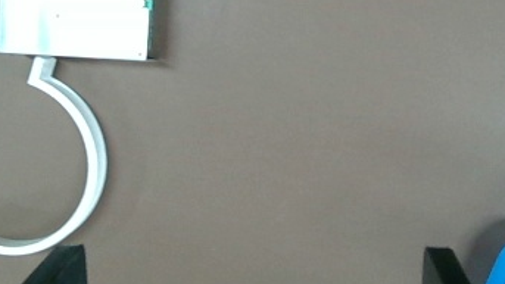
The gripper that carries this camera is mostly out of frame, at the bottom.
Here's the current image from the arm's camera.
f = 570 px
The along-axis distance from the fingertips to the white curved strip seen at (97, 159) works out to 13.1 inches.
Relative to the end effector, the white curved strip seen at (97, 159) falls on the left.
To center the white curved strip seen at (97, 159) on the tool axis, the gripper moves 6.3 inches left and 2.1 inches down.
